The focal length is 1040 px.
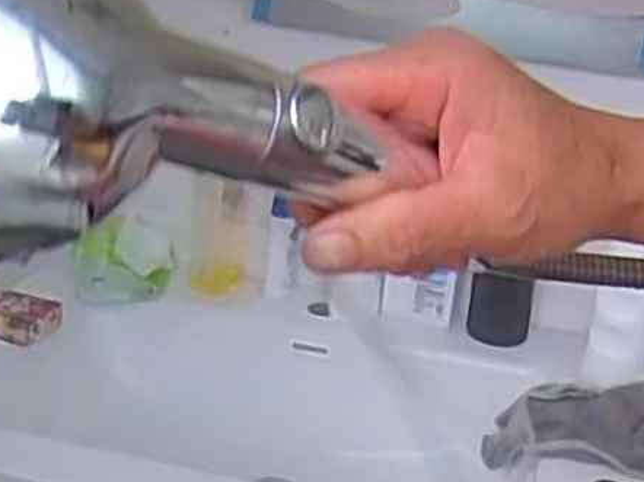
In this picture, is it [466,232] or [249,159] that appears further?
[466,232]

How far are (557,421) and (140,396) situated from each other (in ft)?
1.528

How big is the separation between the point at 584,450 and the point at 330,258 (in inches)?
29.01

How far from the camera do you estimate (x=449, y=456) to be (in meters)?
1.166

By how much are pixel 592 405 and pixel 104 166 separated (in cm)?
86.0

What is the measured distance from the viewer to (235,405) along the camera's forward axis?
3.895ft

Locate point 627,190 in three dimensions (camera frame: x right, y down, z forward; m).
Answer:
(0.096, -0.016, 0.322)

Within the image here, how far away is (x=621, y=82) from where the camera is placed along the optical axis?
1166mm

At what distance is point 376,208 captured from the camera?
28.9 cm

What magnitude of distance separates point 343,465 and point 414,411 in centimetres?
10.0

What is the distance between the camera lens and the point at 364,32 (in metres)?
1.204

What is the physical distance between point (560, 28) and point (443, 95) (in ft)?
2.913

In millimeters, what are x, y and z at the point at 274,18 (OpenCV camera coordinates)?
(-56, -263, 1218)

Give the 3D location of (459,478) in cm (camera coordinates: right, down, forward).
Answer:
(15.2, 26.1, 115.8)

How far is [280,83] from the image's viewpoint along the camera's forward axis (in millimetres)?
267

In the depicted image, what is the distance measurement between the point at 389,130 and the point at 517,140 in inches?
1.49

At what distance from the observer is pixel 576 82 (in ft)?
3.829

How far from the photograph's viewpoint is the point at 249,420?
3.880 ft

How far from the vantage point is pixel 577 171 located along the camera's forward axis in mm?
310
